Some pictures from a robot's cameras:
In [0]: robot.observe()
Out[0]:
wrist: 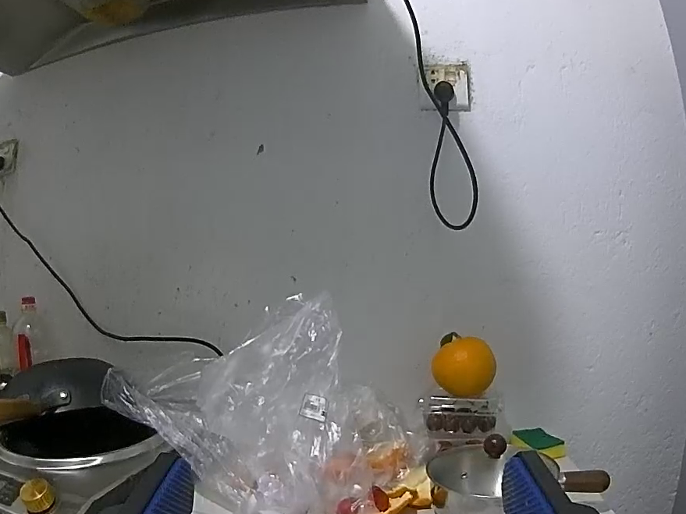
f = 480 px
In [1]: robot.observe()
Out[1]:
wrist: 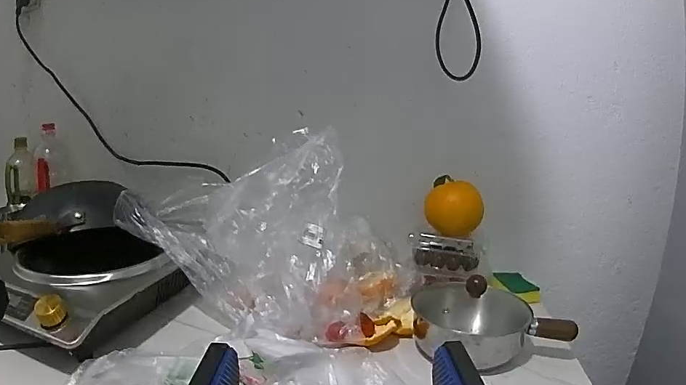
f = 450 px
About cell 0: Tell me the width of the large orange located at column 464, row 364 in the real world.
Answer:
3.8 in.
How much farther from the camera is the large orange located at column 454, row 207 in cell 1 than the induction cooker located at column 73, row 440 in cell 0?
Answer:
4.2 in.
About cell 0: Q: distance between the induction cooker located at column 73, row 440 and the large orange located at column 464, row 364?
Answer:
22.1 in.
